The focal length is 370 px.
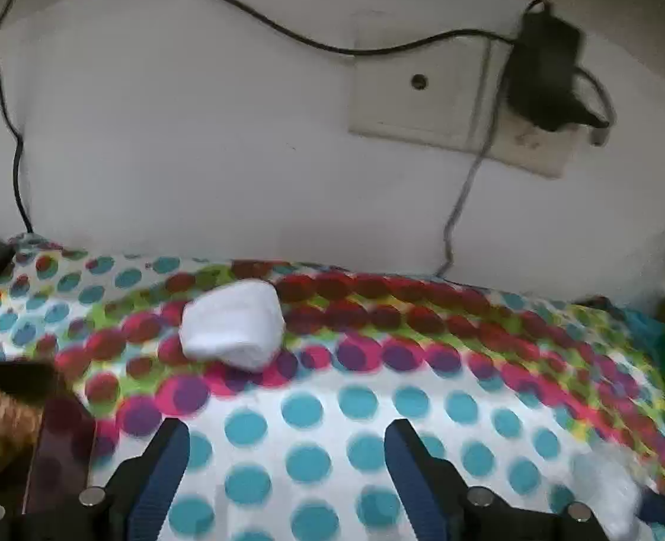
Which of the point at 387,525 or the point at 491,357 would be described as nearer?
the point at 387,525

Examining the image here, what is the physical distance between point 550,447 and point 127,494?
0.24m

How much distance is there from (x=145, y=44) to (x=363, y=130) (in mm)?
163

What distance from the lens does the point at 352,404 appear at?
207 mm

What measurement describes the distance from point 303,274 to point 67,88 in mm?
250

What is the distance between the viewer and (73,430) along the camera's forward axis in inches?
5.53

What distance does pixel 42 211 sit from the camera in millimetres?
268

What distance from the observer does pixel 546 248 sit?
287mm

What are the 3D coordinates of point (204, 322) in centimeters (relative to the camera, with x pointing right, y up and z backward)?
(-7.2, -2.9, -19.6)

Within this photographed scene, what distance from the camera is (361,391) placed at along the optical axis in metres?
0.21

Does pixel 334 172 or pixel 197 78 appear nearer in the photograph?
pixel 197 78

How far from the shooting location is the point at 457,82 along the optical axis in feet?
0.68

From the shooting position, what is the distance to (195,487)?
0.504 feet

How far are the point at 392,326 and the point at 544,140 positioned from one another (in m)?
0.18

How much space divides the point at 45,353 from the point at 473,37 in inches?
14.42

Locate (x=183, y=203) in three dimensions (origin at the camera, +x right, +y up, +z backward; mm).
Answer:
(-118, 57, -273)

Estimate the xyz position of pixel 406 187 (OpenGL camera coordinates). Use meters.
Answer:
(0.055, 0.062, -0.262)

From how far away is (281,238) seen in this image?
0.29m

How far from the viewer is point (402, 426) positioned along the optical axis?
0.347 ft

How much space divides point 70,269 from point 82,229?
4.1 cm

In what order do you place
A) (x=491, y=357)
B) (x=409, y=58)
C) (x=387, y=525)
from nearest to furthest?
(x=387, y=525)
(x=409, y=58)
(x=491, y=357)

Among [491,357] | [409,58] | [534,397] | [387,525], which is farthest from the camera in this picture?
[491,357]
